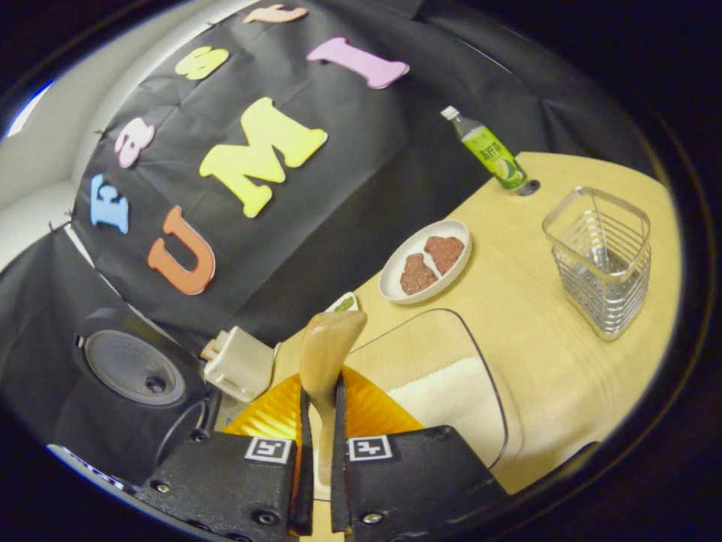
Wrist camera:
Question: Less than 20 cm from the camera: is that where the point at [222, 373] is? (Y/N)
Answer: N

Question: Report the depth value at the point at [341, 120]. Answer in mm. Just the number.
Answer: 534

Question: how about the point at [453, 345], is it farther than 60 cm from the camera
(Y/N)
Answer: N

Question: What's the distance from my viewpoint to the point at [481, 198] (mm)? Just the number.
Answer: 523

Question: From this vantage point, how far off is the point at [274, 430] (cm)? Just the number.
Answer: 6.8

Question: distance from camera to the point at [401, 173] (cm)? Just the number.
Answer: 59.6

